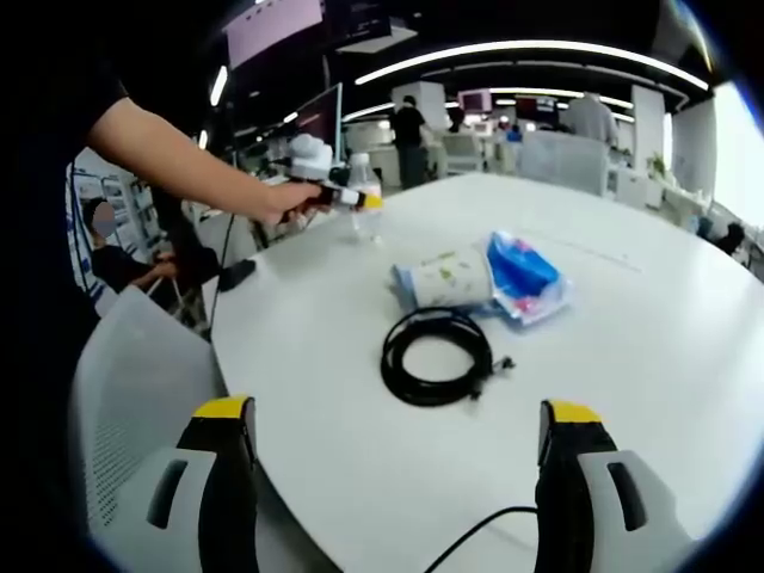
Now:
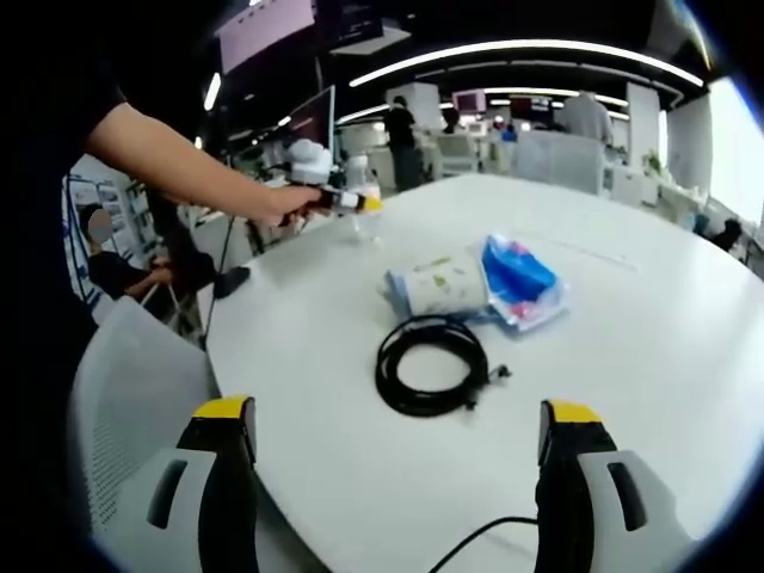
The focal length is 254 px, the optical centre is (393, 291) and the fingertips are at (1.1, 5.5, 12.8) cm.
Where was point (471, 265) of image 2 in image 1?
[476, 259]
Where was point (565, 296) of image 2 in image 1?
[567, 292]
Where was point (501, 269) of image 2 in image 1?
[506, 265]
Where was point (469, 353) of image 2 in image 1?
[474, 346]
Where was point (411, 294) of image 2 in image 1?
[417, 287]
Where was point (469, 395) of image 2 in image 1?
[474, 385]
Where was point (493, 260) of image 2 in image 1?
[498, 256]
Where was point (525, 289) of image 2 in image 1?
[529, 284]
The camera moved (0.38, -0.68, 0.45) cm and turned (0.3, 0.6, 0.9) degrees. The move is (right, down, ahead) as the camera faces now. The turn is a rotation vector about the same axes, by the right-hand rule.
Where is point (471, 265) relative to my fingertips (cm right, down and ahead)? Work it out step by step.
Match in image 1: (476, 259)
Lens distortion: small
With the camera's turn undone = (476, 259) rotated by (-0.3, -0.6, -0.9) degrees = (473, 259)
Shift in y = 259 − 265 = -6 px, too small to triangulate
Depth ≈ 25.0 cm
Right of the camera ≈ 8.0 cm
Down from the camera ≈ -2.7 cm
Offset = (right, down, depth) − fingertips = (8.0, -2.7, 25.0) − (1.1, 5.5, 12.8) = (6.9, -8.2, 12.2) cm
If I closed now, would that point be between the fingertips? no
